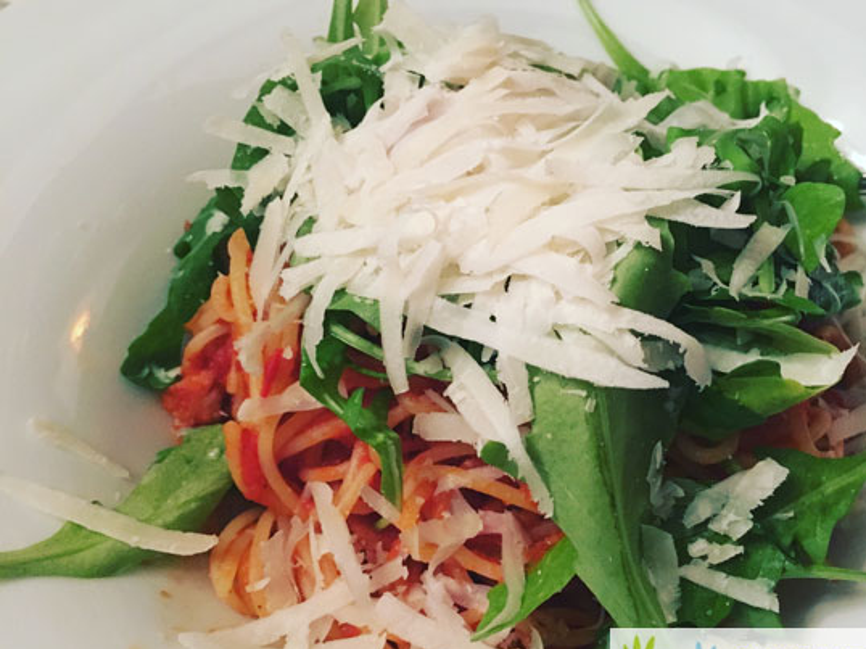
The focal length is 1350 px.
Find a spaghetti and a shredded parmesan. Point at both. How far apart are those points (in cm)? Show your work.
Spaghetti: pixel (334, 459), depth ≈ 25.3 cm
Shredded parmesan: pixel (477, 202), depth ≈ 22.5 cm
Offset in the image plane ≈ 5.3 cm
Depth offset = 25.3 − 22.5 = 2.8 cm
Straight-line distance = √(offset in the image plane² + depth offset²) = √(5.3² + 2.8²) = 6.0 cm
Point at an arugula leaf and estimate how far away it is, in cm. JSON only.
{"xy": [610, 451], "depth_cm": 21.6}
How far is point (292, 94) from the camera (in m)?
0.252
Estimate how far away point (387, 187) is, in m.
0.230
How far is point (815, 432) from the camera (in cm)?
25.6
